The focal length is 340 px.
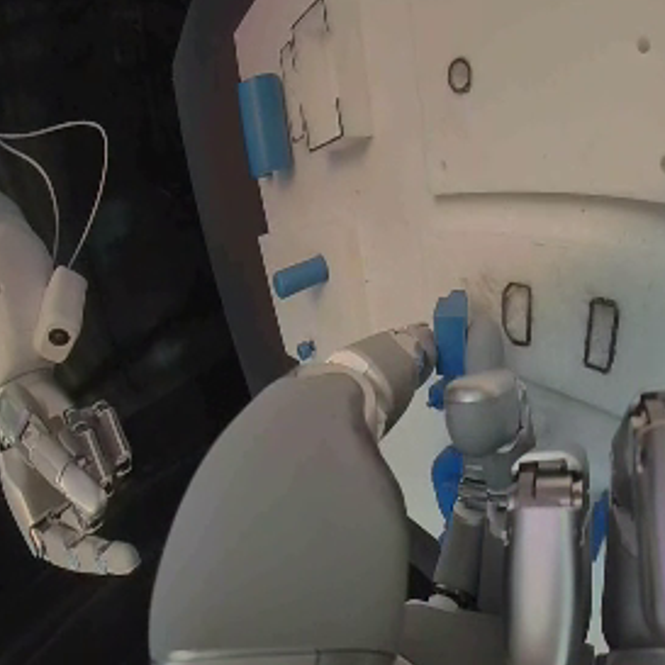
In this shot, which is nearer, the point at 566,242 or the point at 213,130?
the point at 566,242

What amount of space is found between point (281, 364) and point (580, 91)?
0.381 m

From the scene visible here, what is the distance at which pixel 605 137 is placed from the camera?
0.256ft

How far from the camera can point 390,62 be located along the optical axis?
15.0cm

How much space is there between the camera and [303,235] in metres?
0.259

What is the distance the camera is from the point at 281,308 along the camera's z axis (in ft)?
1.046

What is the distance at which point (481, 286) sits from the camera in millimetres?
138

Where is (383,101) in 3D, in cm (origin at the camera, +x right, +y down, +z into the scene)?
(2.1, -9.8, 16.2)

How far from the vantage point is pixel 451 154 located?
0.432 feet

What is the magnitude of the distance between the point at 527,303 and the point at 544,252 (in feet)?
0.063

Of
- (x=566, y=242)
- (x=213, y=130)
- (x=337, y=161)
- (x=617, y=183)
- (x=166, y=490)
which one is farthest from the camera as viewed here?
(x=166, y=490)

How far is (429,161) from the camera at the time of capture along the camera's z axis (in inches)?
5.63

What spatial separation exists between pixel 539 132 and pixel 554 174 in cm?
1.3

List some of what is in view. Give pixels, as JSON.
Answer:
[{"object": "small blue peg", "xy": [451, 334]}]

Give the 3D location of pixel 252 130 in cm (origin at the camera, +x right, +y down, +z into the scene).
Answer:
(-6.1, -11.5, 22.7)

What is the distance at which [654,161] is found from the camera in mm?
67

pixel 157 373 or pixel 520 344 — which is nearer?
pixel 520 344

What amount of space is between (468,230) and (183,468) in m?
1.093
